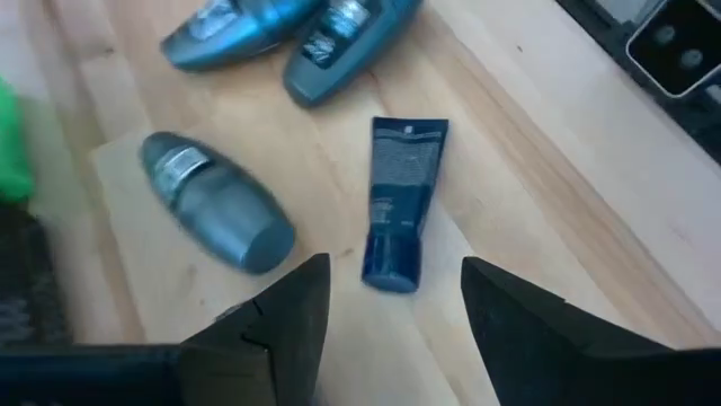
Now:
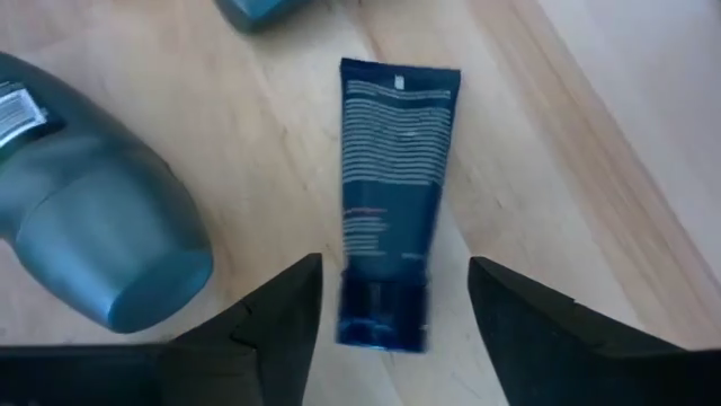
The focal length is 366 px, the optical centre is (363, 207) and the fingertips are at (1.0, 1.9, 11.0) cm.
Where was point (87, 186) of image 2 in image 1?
[226, 194]
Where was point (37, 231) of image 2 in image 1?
[205, 220]
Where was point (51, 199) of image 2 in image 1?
[208, 202]
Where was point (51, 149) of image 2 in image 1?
[206, 176]
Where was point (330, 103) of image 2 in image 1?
[361, 145]
